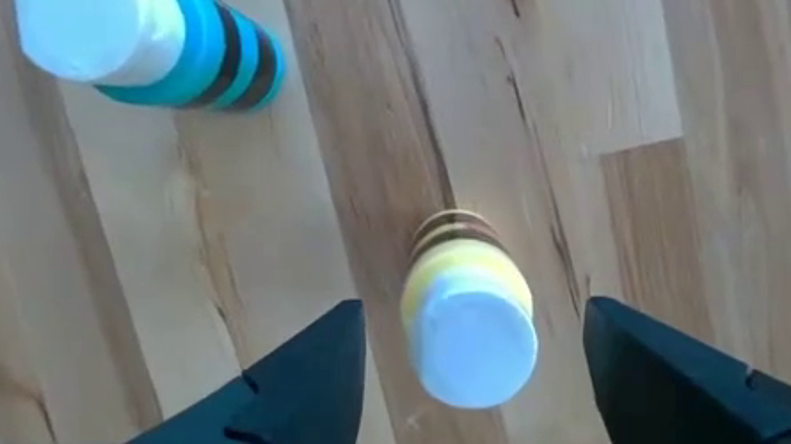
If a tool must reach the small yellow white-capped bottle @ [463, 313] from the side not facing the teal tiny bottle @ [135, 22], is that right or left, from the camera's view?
Right

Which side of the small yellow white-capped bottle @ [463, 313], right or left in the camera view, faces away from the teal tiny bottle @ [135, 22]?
Right

